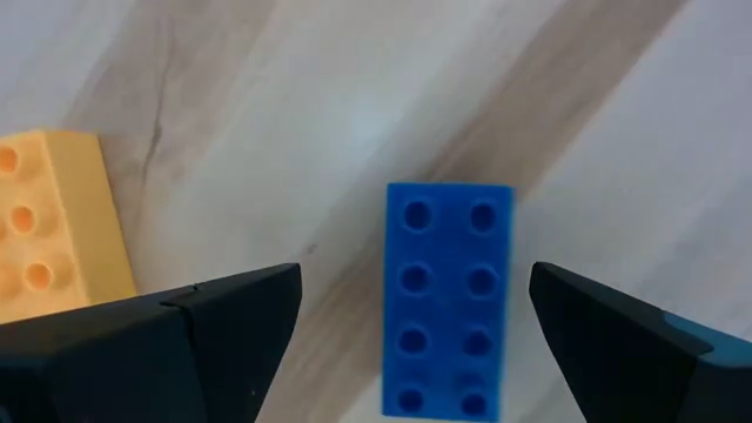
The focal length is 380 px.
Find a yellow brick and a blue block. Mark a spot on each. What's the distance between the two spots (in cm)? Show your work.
Yellow brick: pixel (64, 257), depth: about 11.5 cm
Blue block: pixel (448, 217), depth: about 10.0 cm
Gap in the image plane: about 11.6 cm
Depth gap = 11.5 - 10.0 = 1.5 cm
Straight-line distance = sqrt(gap in the image plane^2 + depth gap^2) = sqrt(11.6^2 + 1.5^2) = 11.7 cm
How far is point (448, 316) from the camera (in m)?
0.10
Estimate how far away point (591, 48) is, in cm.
11.7
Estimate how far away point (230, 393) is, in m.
0.07
